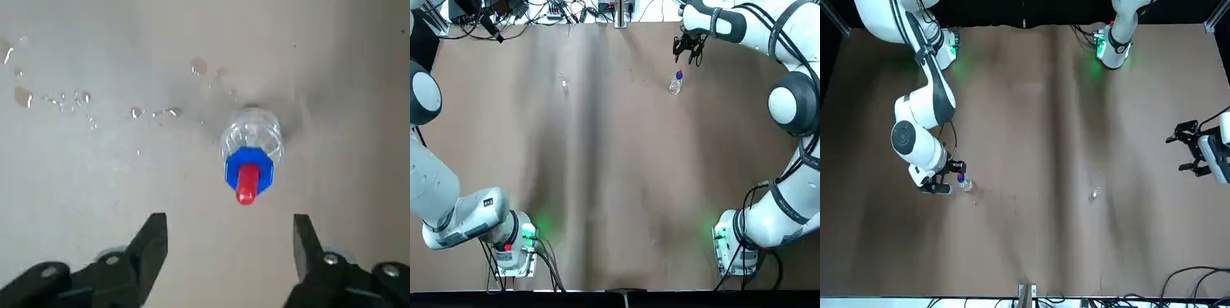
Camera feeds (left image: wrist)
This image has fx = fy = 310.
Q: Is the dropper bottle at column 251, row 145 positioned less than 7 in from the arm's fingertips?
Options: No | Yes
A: Yes
